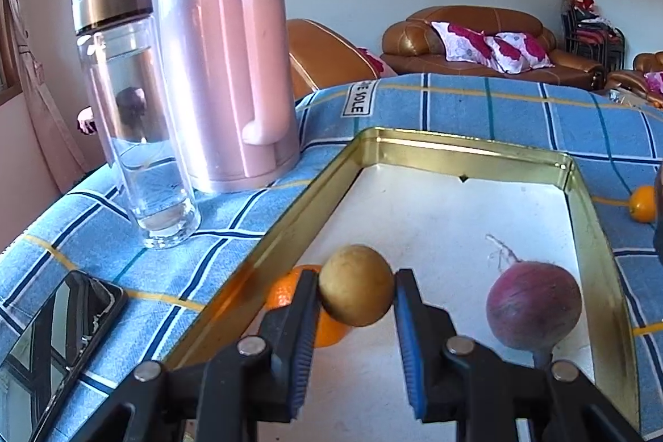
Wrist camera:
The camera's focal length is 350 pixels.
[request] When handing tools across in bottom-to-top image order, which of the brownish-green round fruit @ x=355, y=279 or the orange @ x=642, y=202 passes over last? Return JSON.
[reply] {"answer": "the orange"}
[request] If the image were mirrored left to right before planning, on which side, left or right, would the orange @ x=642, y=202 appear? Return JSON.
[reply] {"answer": "left"}
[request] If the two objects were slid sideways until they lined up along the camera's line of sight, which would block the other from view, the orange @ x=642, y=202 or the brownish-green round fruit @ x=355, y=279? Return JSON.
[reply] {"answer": "the brownish-green round fruit"}
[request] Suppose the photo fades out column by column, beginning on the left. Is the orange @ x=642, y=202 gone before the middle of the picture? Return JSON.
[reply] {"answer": "no"}
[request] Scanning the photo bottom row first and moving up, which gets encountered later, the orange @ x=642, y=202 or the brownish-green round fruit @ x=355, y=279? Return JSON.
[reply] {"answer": "the orange"}
